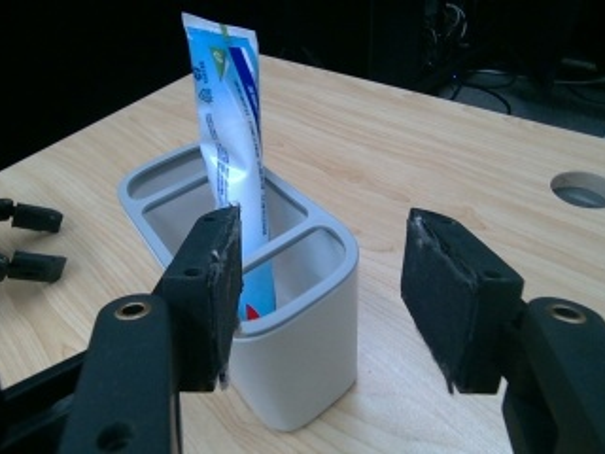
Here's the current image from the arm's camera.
Prompt: Find the depth of the surface at x=373, y=413.
Response: 241 mm

Prompt: What's the camera's distance to the surface at x=545, y=367?
Response: 61 mm

Prompt: The grey compartmented holder @ x=307, y=320 vs the surface at x=547, y=337: is the first one nearer the camera?
Response: no

Prompt: So how far away from us is the surface at x=311, y=38 in this picture?
Response: 1374 mm

Prompt: Depth to the surface at x=193, y=214, please.
Response: 245 mm

Prompt: Report the point-to-point distance between the grey compartmented holder @ x=307, y=320 and the surface at x=339, y=176.
Response: 251 mm

Prompt: depth of the surface at x=339, y=176
Response: 403 mm

